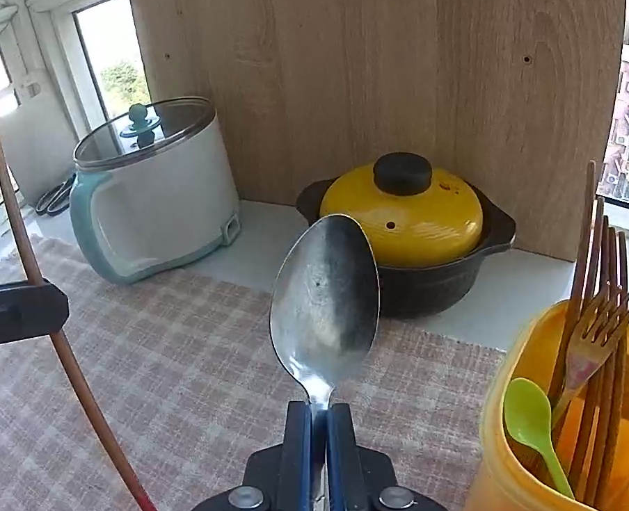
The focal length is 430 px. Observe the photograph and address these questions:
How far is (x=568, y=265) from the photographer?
41.4 cm

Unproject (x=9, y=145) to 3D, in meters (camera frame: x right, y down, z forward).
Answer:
(-0.543, -0.214, 0.611)

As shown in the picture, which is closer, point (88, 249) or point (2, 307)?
point (2, 307)

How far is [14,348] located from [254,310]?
0.298m

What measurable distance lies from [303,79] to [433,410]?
13.88 inches

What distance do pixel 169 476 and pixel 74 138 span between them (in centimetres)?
69.0

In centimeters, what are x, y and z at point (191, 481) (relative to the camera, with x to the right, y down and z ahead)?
(-9.2, 16.6, 27.7)

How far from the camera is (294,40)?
41.3 centimetres

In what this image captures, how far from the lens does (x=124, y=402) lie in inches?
13.33

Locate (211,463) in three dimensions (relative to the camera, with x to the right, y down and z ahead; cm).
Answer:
(-7.8, 15.5, 28.8)

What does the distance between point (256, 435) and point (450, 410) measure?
0.151 meters

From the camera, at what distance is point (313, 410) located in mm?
118

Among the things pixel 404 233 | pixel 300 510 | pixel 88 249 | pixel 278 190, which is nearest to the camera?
pixel 300 510

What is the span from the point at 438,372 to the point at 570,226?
223 millimetres

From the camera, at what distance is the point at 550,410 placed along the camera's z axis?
6.82 inches

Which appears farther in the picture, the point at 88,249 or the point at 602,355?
the point at 88,249

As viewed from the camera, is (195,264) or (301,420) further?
(195,264)

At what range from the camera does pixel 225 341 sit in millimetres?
380

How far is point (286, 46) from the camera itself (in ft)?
1.382

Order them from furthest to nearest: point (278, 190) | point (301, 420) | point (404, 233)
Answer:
point (278, 190), point (404, 233), point (301, 420)

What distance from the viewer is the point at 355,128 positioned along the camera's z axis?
448 mm

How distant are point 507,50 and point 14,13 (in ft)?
2.539

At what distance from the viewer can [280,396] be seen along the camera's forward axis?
331mm
